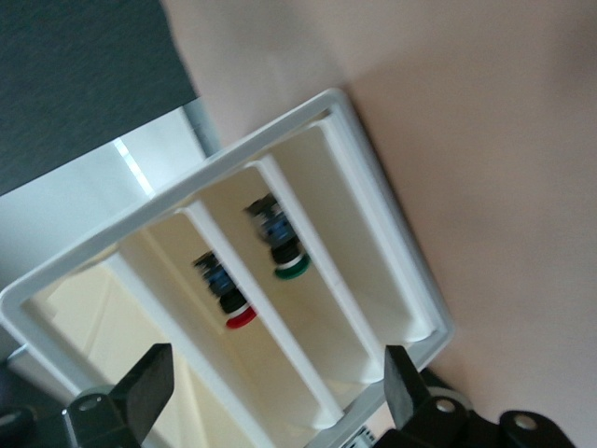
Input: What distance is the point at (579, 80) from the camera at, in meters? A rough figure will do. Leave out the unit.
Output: 0.16
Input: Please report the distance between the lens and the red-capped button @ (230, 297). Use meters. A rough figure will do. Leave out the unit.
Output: 0.35
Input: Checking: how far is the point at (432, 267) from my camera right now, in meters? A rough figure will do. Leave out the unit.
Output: 0.35
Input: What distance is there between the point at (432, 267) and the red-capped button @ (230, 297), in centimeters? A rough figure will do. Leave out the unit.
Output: 20
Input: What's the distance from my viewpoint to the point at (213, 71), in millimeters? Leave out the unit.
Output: 547
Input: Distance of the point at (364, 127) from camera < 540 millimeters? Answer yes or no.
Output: Yes
